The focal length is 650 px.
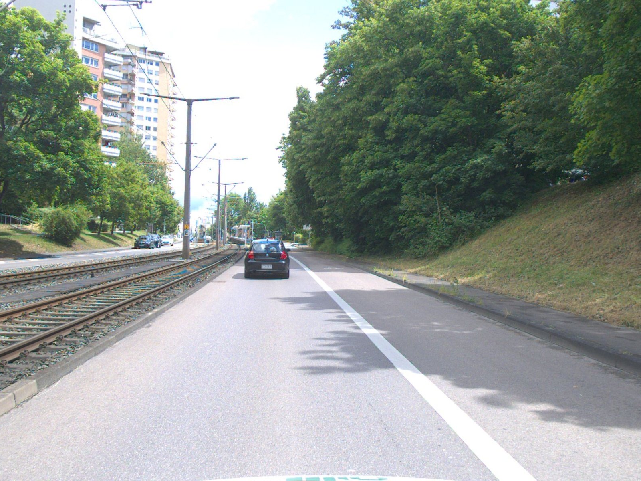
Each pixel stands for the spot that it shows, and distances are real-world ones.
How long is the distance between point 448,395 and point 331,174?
39.5 metres

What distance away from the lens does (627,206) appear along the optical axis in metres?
20.5

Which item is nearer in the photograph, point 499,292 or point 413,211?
point 499,292

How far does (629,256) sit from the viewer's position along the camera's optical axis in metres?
15.9

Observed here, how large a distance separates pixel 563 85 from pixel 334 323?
19.0 m

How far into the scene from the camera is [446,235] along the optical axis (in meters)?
31.0

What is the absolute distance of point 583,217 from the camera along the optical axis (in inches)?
889

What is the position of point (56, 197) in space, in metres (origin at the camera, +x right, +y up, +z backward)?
(-18.62, 2.93, -45.12)

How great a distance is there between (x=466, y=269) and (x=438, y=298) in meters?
6.61

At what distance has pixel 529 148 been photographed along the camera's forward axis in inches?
1124

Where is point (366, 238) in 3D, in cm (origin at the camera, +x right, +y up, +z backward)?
(344, 14, -4834)

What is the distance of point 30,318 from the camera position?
1174cm

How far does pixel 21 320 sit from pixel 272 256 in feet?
41.4

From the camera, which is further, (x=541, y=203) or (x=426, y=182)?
(x=426, y=182)

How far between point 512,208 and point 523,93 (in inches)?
209

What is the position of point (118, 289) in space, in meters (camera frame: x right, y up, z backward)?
(-5.90, -1.35, -18.75)

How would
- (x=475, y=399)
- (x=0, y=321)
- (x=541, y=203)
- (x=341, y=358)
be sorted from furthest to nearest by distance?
(x=541, y=203) → (x=0, y=321) → (x=341, y=358) → (x=475, y=399)

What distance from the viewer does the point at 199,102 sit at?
1670 inches

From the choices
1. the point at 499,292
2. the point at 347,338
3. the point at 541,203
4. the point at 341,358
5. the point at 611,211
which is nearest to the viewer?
the point at 341,358

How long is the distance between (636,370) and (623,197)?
15.9 m

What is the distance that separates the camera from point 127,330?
980 cm

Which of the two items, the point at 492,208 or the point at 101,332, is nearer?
the point at 101,332

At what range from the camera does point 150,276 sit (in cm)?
2377
